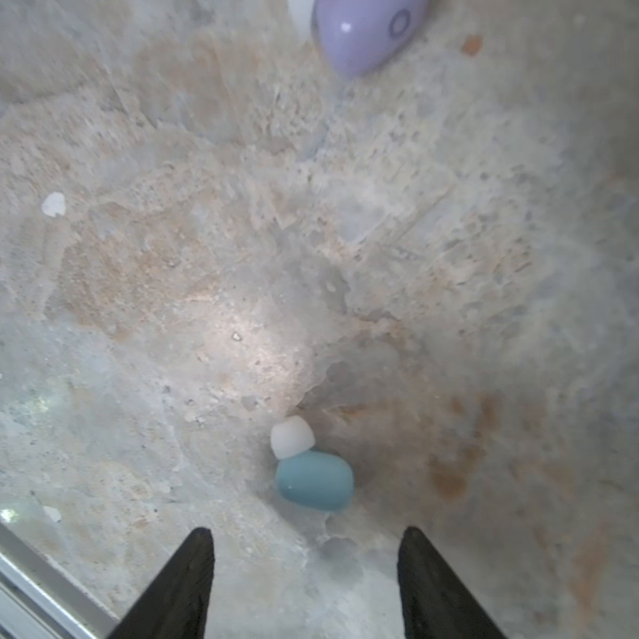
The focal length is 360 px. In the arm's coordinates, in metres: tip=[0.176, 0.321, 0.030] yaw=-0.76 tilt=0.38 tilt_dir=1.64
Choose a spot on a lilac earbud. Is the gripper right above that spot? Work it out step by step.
Lilac earbud: pixel (361, 27)
Where the gripper would land: (310, 507)
Offset right in the picture: about 0.013 m
Offset up in the picture: about 0.109 m
Picture right, in the arm's axes = (cos(yaw), sin(yaw)) = (cos(-0.76), sin(-0.76)) = (0.725, -0.689)
Picture up, in the arm's axes = (-sin(yaw), cos(yaw)) = (0.689, 0.725)
Move = offset right * picture right + offset up * picture up = 0.013 * (0.725, -0.689) + 0.109 * (0.689, 0.725) = (0.085, 0.070) m
Target = tip + move = (0.176, 0.321) + (0.085, 0.070) = (0.261, 0.391) m
Distance to move = sqrt(0.085^2 + 0.070^2) = 0.110 m
Lined up (within 0.02 m)? 0.110 >= 0.02, so no
